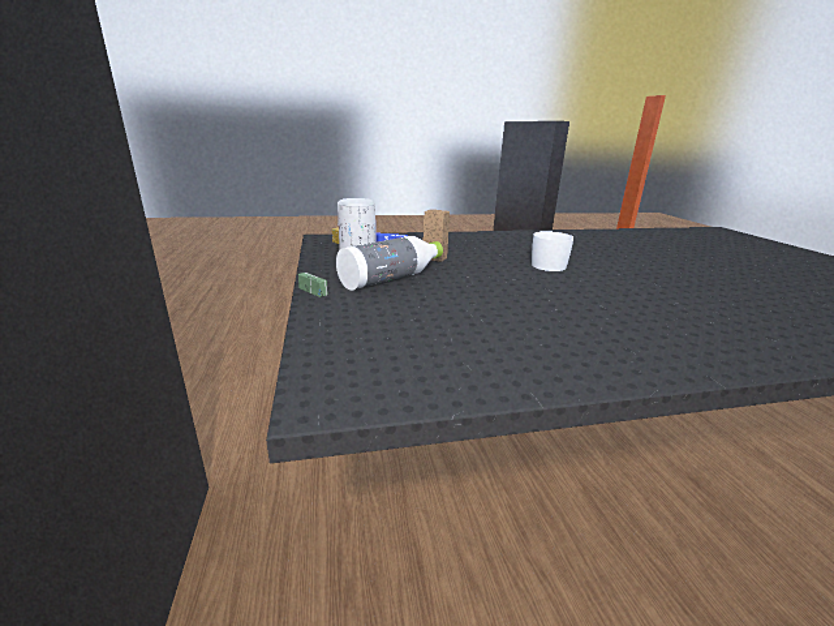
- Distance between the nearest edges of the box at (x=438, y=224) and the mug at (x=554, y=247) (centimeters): 16.5
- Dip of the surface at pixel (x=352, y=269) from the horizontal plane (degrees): 89
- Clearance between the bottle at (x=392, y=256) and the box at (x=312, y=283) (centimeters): 4.0
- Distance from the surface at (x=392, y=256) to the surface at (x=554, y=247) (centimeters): 31.0
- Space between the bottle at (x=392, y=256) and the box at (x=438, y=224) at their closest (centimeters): 2.7
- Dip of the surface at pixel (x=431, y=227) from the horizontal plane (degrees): 90
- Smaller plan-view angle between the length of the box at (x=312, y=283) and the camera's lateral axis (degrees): 41
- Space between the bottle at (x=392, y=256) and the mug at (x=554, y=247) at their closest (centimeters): 18.0
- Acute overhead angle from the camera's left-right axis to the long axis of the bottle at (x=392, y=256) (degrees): 42
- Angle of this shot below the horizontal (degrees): 24
